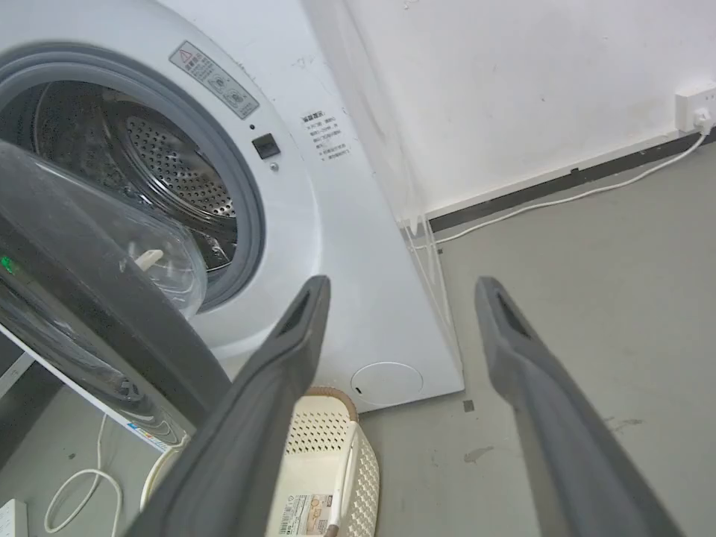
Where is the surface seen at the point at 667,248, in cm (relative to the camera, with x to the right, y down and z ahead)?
(59.4, -3.8, 64.1)

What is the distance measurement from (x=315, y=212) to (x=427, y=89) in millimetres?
559

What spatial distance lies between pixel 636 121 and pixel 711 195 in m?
0.243

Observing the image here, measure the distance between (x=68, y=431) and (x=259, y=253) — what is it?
979 millimetres

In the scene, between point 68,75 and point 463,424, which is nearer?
point 68,75

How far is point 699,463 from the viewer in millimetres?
395

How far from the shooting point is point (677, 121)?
0.790 meters

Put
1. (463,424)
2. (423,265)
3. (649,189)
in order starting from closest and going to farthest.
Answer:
(423,265) < (463,424) < (649,189)

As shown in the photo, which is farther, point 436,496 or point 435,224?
point 435,224

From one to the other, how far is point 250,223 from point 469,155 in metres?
0.645

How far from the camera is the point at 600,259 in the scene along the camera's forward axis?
27.55 inches

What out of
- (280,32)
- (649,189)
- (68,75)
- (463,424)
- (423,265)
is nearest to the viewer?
(280,32)

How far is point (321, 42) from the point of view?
0.314 m

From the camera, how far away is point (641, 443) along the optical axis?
17.36 inches

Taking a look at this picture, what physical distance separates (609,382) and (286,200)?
20.95 inches

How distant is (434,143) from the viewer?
0.880m

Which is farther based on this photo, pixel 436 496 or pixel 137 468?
pixel 137 468

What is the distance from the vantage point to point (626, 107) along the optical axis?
2.583 ft

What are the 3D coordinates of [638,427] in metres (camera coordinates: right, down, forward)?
(0.379, 0.217, 0.456)

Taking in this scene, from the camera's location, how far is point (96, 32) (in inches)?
13.36

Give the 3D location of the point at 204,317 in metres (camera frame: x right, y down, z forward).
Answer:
(-0.216, 0.069, 0.539)

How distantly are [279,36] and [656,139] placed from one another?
3.103ft

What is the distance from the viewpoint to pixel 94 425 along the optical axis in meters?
1.001
